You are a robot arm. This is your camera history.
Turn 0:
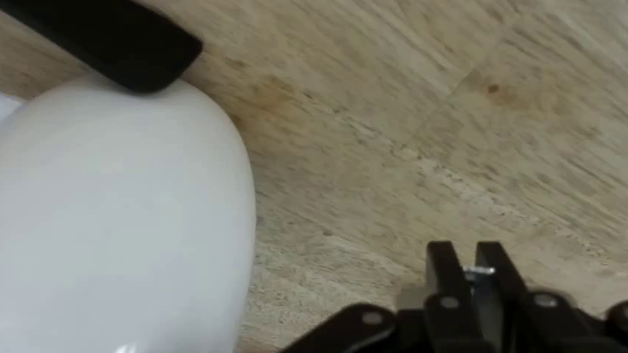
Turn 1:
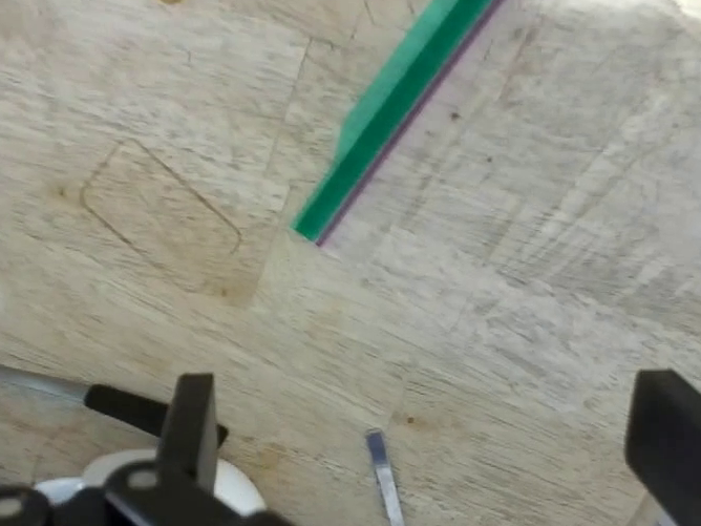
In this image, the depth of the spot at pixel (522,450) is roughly 39.9 cm.
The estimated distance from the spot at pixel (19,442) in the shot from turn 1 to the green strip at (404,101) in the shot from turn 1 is 26.1 cm.
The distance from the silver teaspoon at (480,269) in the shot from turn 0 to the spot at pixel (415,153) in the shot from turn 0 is 6.4 cm.
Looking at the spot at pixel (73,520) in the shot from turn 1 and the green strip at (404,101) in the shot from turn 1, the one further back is the green strip at (404,101) in the shot from turn 1.
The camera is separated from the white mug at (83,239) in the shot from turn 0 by 13.4 cm.
